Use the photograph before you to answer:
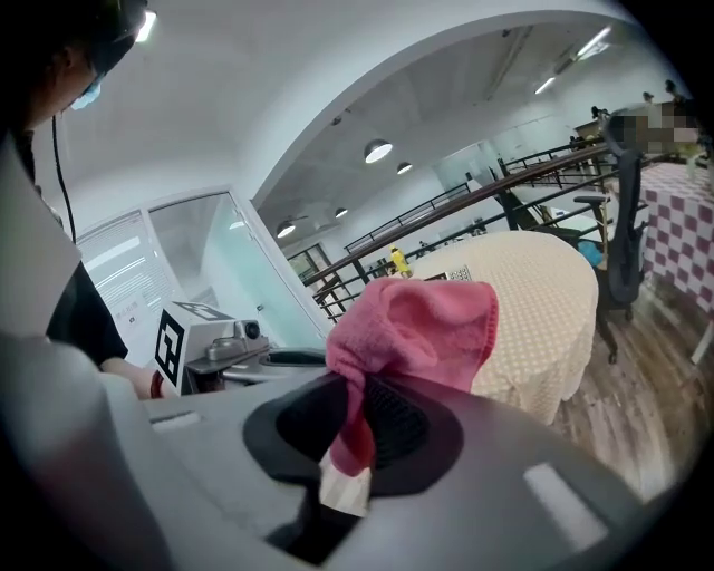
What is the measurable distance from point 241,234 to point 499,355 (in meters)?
2.444

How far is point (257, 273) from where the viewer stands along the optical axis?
6.648 ft

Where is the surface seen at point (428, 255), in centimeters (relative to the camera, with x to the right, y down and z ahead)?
(50.2, -19.8, 115.0)

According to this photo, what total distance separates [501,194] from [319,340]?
242.1 cm

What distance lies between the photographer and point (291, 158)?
1.489 metres

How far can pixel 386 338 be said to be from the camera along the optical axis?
86 millimetres

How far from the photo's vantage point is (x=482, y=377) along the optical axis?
0.282m

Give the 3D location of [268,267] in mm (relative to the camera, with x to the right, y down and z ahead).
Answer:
(-1083, -195, 1865)

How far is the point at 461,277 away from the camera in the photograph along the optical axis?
0.503 m

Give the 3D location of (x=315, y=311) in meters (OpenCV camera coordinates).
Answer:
(-0.546, 0.353, 2.045)

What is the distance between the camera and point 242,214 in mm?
1637

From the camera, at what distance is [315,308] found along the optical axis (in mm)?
2057

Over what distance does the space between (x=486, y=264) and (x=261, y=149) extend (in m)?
2.294

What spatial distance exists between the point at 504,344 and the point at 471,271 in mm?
408

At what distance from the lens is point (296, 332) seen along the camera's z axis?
7.551 feet

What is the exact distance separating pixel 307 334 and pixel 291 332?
33.6cm

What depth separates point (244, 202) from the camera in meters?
1.667
